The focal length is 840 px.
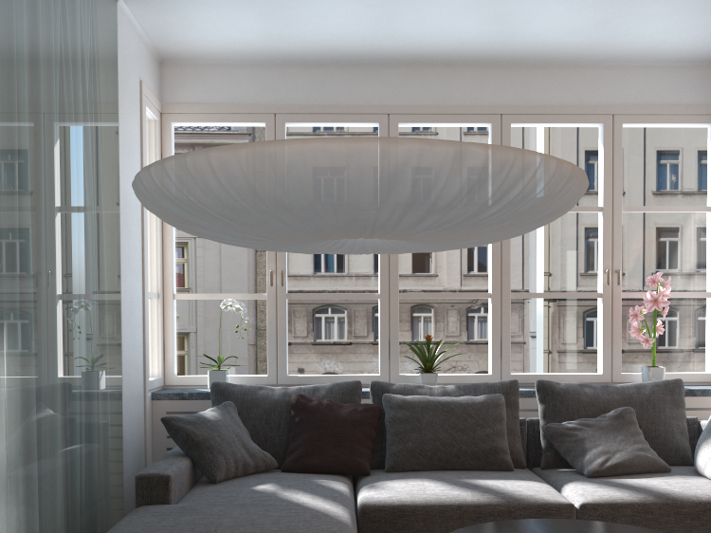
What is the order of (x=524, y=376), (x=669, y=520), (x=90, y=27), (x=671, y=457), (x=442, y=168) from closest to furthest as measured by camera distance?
(x=442, y=168)
(x=669, y=520)
(x=90, y=27)
(x=671, y=457)
(x=524, y=376)

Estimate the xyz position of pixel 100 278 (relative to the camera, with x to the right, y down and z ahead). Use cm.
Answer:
(-116, 6, 382)

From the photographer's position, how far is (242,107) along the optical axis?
5206mm

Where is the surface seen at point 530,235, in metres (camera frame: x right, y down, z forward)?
(11.93, -2.07, 57.55)

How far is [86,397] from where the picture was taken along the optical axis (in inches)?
140

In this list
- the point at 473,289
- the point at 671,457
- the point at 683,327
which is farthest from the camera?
the point at 473,289

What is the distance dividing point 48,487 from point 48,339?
1.81 feet

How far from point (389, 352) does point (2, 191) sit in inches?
111

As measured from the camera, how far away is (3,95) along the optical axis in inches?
110

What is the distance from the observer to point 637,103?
5259 mm

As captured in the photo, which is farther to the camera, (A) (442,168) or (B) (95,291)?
(B) (95,291)

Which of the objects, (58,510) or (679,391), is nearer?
(58,510)

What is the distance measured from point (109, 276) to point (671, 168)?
53.1 m

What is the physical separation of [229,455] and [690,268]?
170 ft

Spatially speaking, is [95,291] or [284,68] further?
[284,68]

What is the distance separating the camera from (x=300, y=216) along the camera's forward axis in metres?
2.33

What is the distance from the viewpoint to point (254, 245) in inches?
111

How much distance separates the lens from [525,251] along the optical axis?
57547mm

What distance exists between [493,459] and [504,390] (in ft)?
1.54

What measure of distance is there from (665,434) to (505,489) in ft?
3.81

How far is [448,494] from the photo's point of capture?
367 cm

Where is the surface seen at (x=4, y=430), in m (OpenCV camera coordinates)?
(-1.14, 0.53, 2.69)

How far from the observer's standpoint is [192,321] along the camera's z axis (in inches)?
2454
